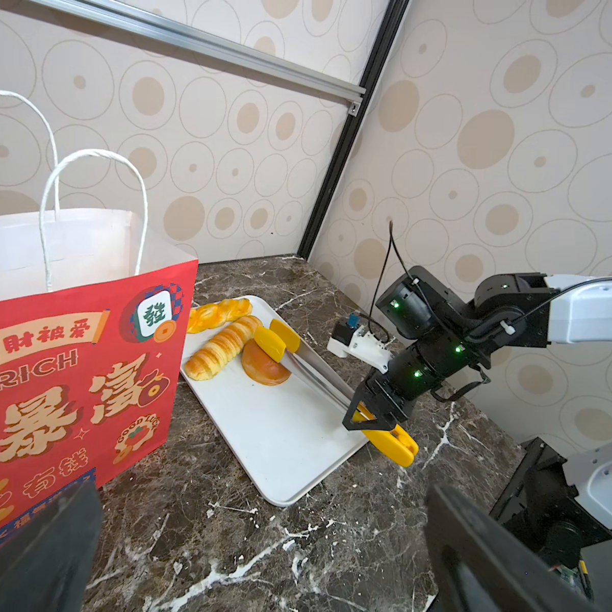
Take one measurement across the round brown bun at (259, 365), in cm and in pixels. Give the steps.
Real size ~ 8.6 cm
Edge pixels: (243, 351), (280, 383)
Size in the image = sqrt((280 - 243)**2 + (383 - 351)**2) = 49 px
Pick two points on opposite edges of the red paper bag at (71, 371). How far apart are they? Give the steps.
Real size ~ 28.4 cm
Edge pixels: (4, 215), (115, 474)
Size in the image = sqrt((115 - 4)**2 + (474 - 215)**2) = 282 px
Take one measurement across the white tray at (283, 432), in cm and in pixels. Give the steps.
Real size ~ 23.3 cm
Edge pixels: (232, 360), (323, 478)
Size in the image = sqrt((323 - 232)**2 + (478 - 360)**2) = 149 px
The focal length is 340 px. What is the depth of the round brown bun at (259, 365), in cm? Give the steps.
Distance = focal length * real size / size in the image = 340 * 8.6 / 49 = 59.7 cm
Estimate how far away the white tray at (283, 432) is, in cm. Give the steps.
Distance = focal length * real size / size in the image = 340 * 23.3 / 149 = 53.2 cm
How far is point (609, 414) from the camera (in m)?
0.623
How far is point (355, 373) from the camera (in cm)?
70.2
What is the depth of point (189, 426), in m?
0.499
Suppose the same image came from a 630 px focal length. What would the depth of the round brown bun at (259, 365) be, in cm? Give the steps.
Distance = focal length * real size / size in the image = 630 * 8.6 / 49 = 110.6 cm
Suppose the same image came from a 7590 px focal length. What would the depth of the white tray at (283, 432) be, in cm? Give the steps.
Distance = focal length * real size / size in the image = 7590 * 23.3 / 149 = 1186.9 cm
